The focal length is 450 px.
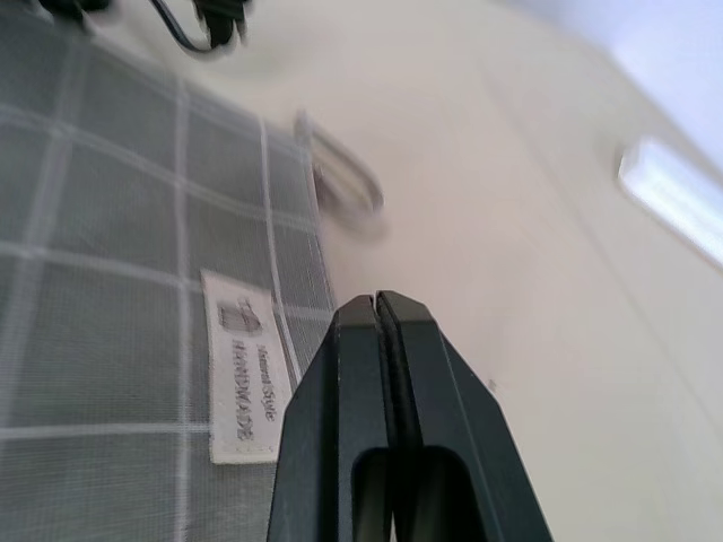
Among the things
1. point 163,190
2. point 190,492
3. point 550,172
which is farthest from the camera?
point 550,172

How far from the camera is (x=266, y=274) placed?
0.169 m

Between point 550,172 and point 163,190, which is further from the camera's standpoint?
point 550,172

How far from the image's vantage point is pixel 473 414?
0.204 feet

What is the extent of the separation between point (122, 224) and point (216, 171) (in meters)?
0.050

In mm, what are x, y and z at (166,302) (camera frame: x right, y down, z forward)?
(-59, 10, 138)

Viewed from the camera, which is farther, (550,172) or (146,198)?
(550,172)

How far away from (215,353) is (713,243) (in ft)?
1.451

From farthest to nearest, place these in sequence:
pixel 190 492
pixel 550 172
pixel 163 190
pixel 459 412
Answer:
pixel 550 172, pixel 163 190, pixel 190 492, pixel 459 412

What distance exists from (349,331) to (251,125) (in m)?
0.162

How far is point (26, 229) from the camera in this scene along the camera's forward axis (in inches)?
4.94

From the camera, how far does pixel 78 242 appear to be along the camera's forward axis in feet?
0.434

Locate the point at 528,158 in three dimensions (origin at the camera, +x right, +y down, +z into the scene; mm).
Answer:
(134, -87, 345)

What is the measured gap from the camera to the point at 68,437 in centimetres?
10.8

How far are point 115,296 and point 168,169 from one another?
0.058 m

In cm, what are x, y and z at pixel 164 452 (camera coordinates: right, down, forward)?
(-5.1, 4.8, 11.7)

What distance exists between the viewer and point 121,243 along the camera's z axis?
5.51 inches

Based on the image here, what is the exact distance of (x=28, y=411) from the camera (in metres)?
0.106

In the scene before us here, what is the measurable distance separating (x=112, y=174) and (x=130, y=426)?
85 mm

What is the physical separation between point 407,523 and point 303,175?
0.568 ft

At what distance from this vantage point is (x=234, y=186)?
18.4 centimetres

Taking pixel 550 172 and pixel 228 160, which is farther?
pixel 550 172

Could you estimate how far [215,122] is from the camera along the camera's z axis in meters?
0.195
